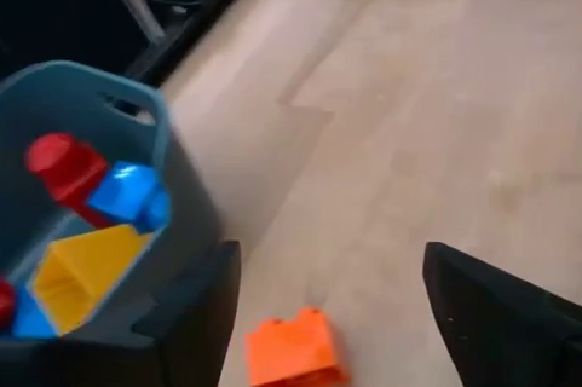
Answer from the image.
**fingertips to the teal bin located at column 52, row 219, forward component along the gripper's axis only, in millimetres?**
Something like 134 millimetres.

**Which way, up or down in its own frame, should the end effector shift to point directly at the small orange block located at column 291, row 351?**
In the tool frame, pointing straight at the small orange block located at column 291, row 351 requires the gripper to move down.

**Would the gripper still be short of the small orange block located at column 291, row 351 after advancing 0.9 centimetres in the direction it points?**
yes

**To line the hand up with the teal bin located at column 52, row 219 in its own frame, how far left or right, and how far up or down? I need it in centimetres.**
The in-plane displacement from the gripper axis to the teal bin located at column 52, row 219 amounts to 16.8 centimetres to the left and 4.4 centimetres down.

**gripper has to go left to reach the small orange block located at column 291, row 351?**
yes

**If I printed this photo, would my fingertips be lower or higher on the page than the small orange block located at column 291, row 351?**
In the photo, the fingertips appear higher than the small orange block located at column 291, row 351.

